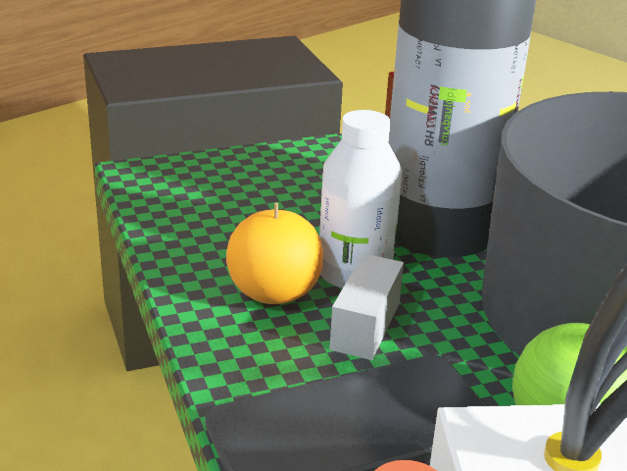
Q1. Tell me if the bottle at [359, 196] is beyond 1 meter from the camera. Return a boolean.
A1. False

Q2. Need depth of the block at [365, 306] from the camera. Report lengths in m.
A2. 0.571 meters

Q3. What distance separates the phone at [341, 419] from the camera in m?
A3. 0.521 meters

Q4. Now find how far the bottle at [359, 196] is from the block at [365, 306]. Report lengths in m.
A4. 0.076 meters

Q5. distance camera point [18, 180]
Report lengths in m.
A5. 2.623 meters

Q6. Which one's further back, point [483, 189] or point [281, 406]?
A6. Point [483, 189]

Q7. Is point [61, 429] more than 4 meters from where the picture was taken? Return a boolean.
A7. False

